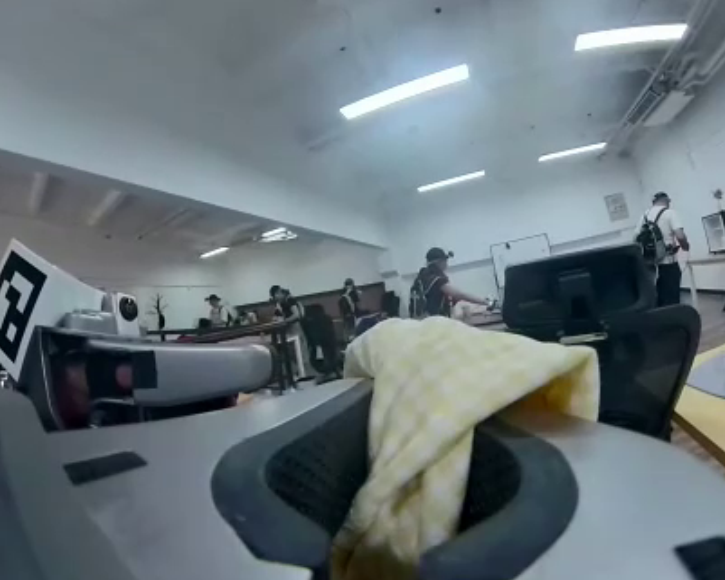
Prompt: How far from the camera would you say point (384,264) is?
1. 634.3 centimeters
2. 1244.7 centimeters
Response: 1.

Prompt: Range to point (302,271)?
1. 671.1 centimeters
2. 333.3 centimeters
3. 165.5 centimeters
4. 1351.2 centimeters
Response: 1.

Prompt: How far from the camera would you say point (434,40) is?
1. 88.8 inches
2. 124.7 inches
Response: 1.

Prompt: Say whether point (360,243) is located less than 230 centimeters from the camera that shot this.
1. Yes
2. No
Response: 2.

